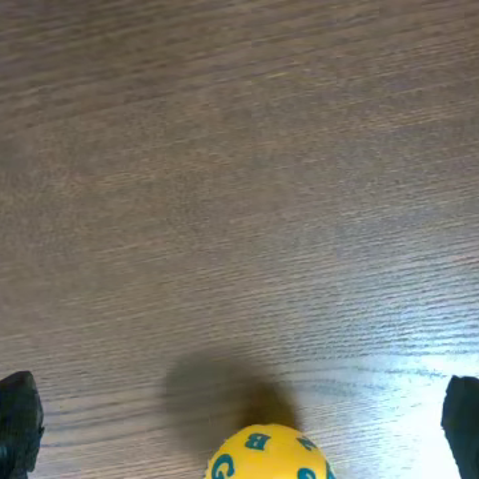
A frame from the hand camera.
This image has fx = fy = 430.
the yellow ball at (x=268, y=453) vertical displacement from TCP boresight, wrist camera (centimeters):
down by 9.7
the yellow ball at (x=268, y=453) sideways correction (centimeters):
right by 0.9
